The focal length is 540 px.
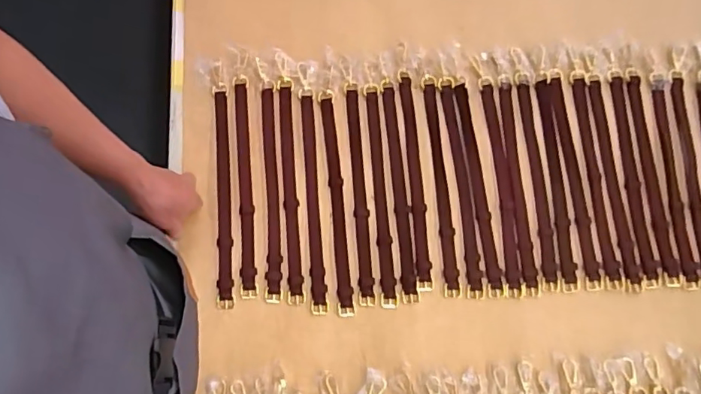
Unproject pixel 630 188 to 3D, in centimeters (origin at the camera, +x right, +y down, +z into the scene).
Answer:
(37.2, -1.1, 75.0)

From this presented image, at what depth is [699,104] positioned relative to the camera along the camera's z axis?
0.780 metres

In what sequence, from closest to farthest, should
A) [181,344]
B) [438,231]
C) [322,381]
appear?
[181,344], [322,381], [438,231]

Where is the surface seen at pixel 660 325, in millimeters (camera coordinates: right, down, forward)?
(384, 162, 700)

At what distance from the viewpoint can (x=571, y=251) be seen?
717mm

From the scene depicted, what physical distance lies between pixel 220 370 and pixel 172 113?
0.341m

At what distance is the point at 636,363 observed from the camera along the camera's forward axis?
685 millimetres

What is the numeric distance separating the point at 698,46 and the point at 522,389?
531 millimetres

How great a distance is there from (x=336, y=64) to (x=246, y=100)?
0.133m

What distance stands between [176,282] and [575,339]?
494mm

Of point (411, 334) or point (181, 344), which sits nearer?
point (181, 344)

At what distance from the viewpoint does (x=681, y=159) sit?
76.3cm

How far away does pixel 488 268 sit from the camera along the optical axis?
0.704m

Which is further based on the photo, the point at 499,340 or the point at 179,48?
the point at 179,48

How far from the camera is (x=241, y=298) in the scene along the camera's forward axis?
66.3cm

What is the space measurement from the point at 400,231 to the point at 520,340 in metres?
0.199

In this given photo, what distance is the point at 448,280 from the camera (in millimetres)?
698

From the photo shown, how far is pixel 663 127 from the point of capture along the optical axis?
771 mm

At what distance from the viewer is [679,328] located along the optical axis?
2.294 ft

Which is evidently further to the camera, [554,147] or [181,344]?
[554,147]

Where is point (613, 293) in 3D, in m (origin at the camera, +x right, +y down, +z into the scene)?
(0.333, 0.124, 0.710)

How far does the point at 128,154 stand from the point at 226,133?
18.3 cm

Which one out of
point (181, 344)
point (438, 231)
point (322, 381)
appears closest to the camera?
point (181, 344)
